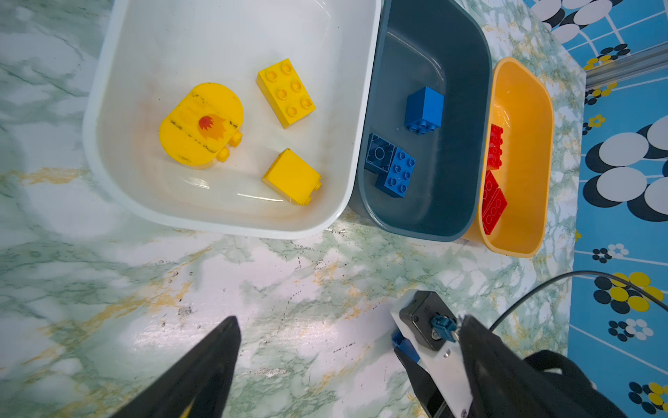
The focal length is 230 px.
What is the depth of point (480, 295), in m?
0.380
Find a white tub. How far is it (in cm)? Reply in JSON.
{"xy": [175, 44], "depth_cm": 19.0}
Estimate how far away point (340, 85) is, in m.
0.244
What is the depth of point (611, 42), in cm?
53.3
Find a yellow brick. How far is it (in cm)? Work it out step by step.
Pixel: (284, 90)
Endpoints: (269, 102), (301, 82)
Apparent span = sqrt((301 - 269)**2 + (102 - 82)**2) = 38 px
Actual span ~ 3.5 cm
Distance = focal length * actual span / apparent span = 230 * 3.5 / 38 = 21.2 cm
